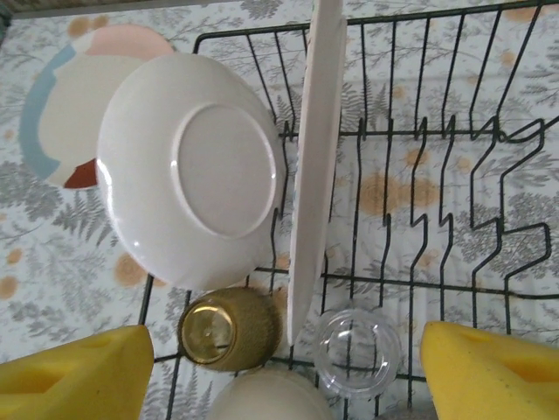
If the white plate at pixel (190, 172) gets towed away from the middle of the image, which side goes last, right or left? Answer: right
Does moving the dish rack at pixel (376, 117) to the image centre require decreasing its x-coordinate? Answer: yes
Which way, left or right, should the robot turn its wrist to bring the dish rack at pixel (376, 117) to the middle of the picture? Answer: right
